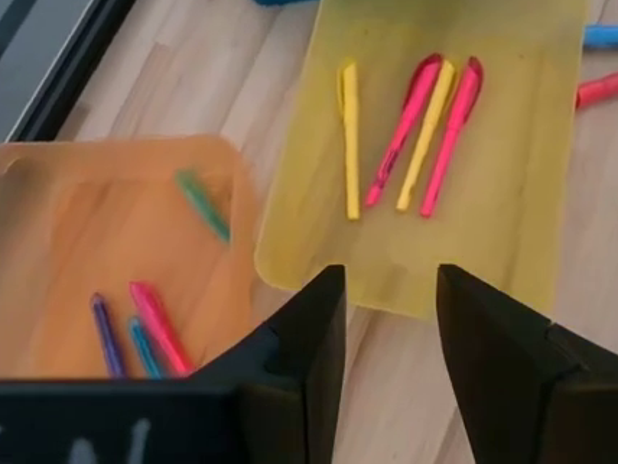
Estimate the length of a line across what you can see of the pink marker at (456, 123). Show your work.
Real size: about 13.6 cm
Edges: (424, 216), (478, 61)
Size in the image = sqrt((478 - 424)^2 + (216 - 61)^2) = 164 px
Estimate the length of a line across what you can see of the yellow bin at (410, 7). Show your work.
Real size: about 21.9 cm
Edges: (294, 119), (568, 158)
Size in the image = sqrt((568 - 294)^2 + (158 - 119)^2) = 277 px
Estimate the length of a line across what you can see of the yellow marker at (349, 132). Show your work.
Real size: about 12.9 cm
Edges: (346, 65), (354, 218)
Size in the image = sqrt((354 - 346)^2 + (218 - 65)^2) = 153 px
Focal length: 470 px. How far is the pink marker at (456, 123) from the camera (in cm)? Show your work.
Distance from the camera = focal length * real size / size in the image = 470 * 13.6 / 164 = 39.0 cm
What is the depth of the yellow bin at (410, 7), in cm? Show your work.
Distance from the camera = focal length * real size / size in the image = 470 * 21.9 / 277 = 37.2 cm
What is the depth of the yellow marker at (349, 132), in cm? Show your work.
Distance from the camera = focal length * real size / size in the image = 470 * 12.9 / 153 = 39.6 cm
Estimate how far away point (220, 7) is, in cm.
41.9
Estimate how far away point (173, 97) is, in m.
0.403
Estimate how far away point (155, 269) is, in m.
0.369
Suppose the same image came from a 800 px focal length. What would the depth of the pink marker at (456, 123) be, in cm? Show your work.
Distance from the camera = focal length * real size / size in the image = 800 * 13.6 / 164 = 66.3 cm
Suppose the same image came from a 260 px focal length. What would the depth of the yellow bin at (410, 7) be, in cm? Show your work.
Distance from the camera = focal length * real size / size in the image = 260 * 21.9 / 277 = 20.6 cm
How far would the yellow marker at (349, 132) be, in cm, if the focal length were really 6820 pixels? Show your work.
Distance from the camera = focal length * real size / size in the image = 6820 * 12.9 / 153 = 575.0 cm
